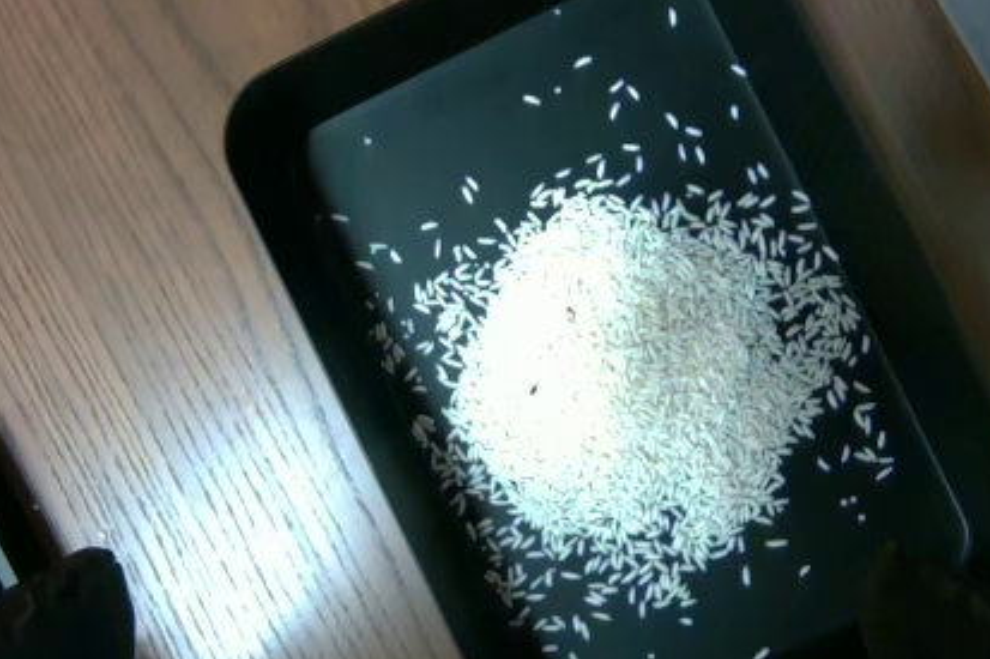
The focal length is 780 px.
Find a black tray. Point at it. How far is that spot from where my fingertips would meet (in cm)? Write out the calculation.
Where the fingertips would meet: pixel (483, 589), depth ≈ 9.5 cm
Black tray: pixel (384, 116), depth ≈ 28.7 cm
Ahead = object depth − fingertip depth = 28.7 − 9.5 = 19.2 cm
Right of the fingertips ≈ -3.8 cm
Down from the fingertips ≈ -10.6 cm
Straight-line distance = √(ahead² + right² + down²) = √(19.2² + (-3.8)² + (-10.6)²) = 22.3 cm
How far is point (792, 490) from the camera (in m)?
0.28
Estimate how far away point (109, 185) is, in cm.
29.7
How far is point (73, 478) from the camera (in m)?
0.30
